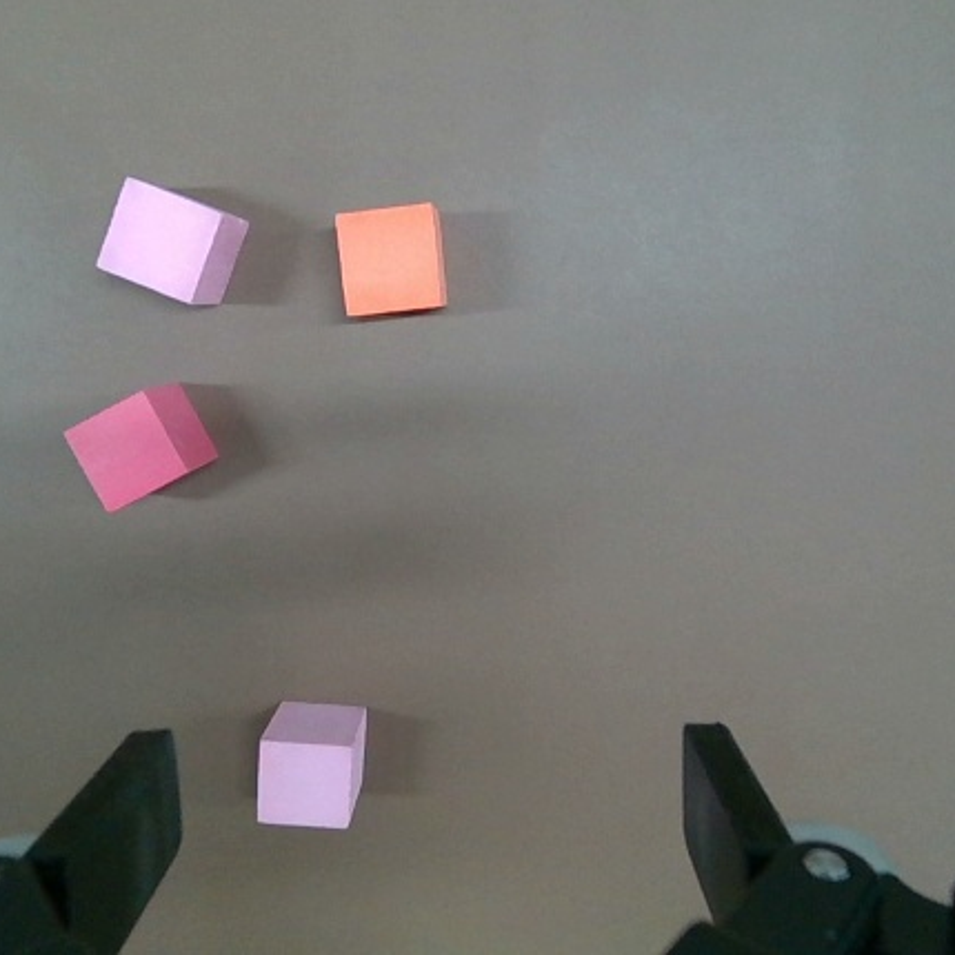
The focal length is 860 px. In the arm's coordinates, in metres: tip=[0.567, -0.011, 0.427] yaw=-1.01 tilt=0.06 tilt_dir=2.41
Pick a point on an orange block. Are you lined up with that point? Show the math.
Orange block: pixel (391, 249)
Going straight down, the gripper lands at: (502, 429)
Offset right in the image ~ -0.064 m
Offset up in the image ~ 0.118 m
Image right, in the arm's axes = (cos(yaw), sin(yaw)) = (cos(-1.01), sin(-1.01)) = (0.532, -0.847)
Image up, in the arm's axes = (-sin(yaw), cos(yaw)) = (0.847, 0.532)
Move = offset right * image right + offset up * image up = -0.064 * (0.532, -0.847) + 0.118 * (0.847, 0.532) = (0.066, 0.117) m
Goal = tip + move = (0.567, -0.011) + (0.066, 0.117) = (0.633, 0.106) m
Length of the move = sqrt(0.066**2 + 0.117**2) = 0.134 m
Lined up (within 0.02 m)? 0.134 >= 0.02, so no
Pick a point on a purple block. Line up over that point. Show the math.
Purple block: pixel (314, 742)
Going straight down, the gripper lands at: (502, 429)
Offset right in the image ~ -0.125 m
Offset up in the image ~ -0.203 m
Image right, in the arm's axes = (cos(yaw), sin(yaw)) = (cos(-1.01), sin(-1.01)) = (0.532, -0.847)
Image up, in the arm's axes = (-sin(yaw), cos(yaw)) = (0.847, 0.532)
Move = offset right * image right + offset up * image up = -0.125 * (0.532, -0.847) + (-0.203) * (0.847, 0.532) = (-0.238, -0.002) m
Goal = tip + move = (0.567, -0.011) + (-0.238, -0.002) = (0.329, -0.013) m
Length of the move = sqrt((-0.238)**2 + (-0.002)**2) = 0.238 m
Lined up before moving (within 0.02 m)? 0.238 >= 0.02, so no
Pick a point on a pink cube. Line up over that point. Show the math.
Pink cube: pixel (169, 245)
Going straight down, the gripper lands at: (502, 429)
Offset right in the image ~ -0.200 m
Offset up in the image ~ 0.123 m
Image right, in the arm's axes = (cos(yaw), sin(yaw)) = (cos(-1.01), sin(-1.01)) = (0.532, -0.847)
Image up, in the arm's axes = (-sin(yaw), cos(yaw)) = (0.847, 0.532)
Move = offset right * image right + offset up * image up = -0.200 * (0.532, -0.847) + 0.123 * (0.847, 0.532) = (-0.002, 0.235) m
Goal = tip + move = (0.567, -0.011) + (-0.002, 0.235) = (0.565, 0.224) m
Length of the move = sqrt((-0.002)**2 + 0.235**2) = 0.235 m
Lined up before moving (within 0.02 m)? 0.235 >= 0.02, so no
